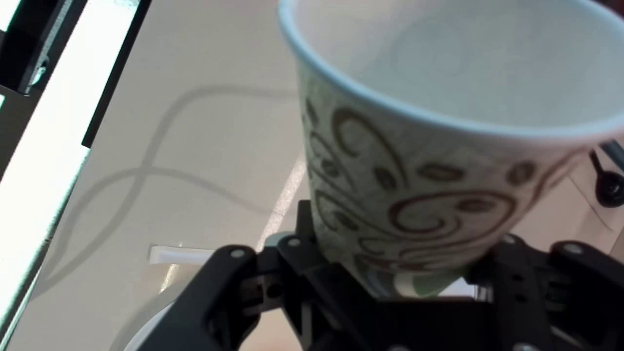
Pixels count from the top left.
### Looking at this photo, is the surface at <144, 308> or the patterned paper cup located at <410, 195> farther from where the picture was taken?
The surface at <144, 308>

### closer to camera: the surface at <280, 327> or the surface at <29, 211>?
The surface at <29, 211>

### The surface at <165, 162> is how far from the camera? Answer in cm.
27.5 cm

### The surface at <144, 308> is how far from the patterned paper cup located at <410, 195>? Answer in cm.
28.9 cm

### Find the distance between the surface at <119, 63> and the camera. Answer in cm.
25.1 cm

### How far from the camera would you say the surface at <214, 46> is? Answer in cm.
26.9 cm

### Quick one: depth of the surface at <110, 327>? Answer in cm.
29.0 cm

